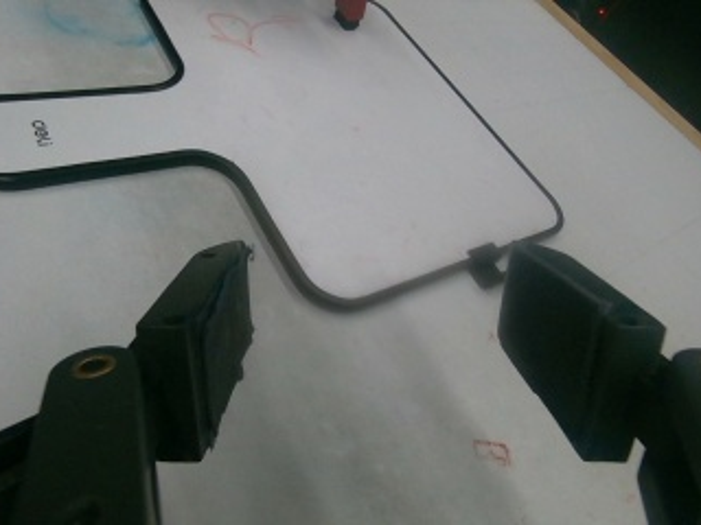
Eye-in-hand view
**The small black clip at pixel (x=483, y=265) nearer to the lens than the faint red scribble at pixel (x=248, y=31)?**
Yes.

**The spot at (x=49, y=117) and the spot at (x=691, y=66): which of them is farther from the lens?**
spot at (x=691, y=66)

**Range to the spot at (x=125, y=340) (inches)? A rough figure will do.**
5

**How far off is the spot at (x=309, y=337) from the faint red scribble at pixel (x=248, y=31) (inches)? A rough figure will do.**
7

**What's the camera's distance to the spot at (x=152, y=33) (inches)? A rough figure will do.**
9

